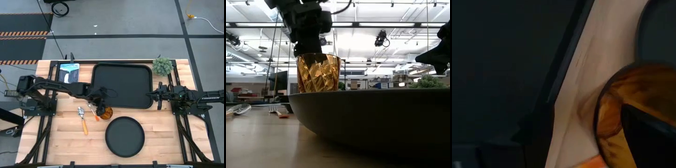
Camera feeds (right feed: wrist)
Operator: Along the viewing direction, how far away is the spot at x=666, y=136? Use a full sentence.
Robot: The photo places the spot at x=666, y=136 at a depth of 6.2 cm.
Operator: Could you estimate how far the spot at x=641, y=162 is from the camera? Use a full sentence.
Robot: The camera is separated from the spot at x=641, y=162 by 8.0 cm.
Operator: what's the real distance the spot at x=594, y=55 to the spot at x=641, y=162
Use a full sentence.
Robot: Between the spot at x=594, y=55 and the spot at x=641, y=162, the distance is 17.6 cm.
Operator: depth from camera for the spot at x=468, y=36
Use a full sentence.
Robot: The z-distance from the camera to the spot at x=468, y=36 is 21.4 cm.
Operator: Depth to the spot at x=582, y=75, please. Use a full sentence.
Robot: The photo places the spot at x=582, y=75 at a depth of 23.3 cm.
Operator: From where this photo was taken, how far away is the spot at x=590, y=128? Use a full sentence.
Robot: From where the picture was taken, the spot at x=590, y=128 is about 22.5 cm away.
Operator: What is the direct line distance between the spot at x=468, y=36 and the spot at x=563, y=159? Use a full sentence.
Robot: The Euclidean distance from the spot at x=468, y=36 to the spot at x=563, y=159 measures 19.7 cm.
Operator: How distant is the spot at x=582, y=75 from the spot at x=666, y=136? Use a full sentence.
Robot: The vector from the spot at x=666, y=136 to the spot at x=582, y=75 has a length of 17.5 cm.
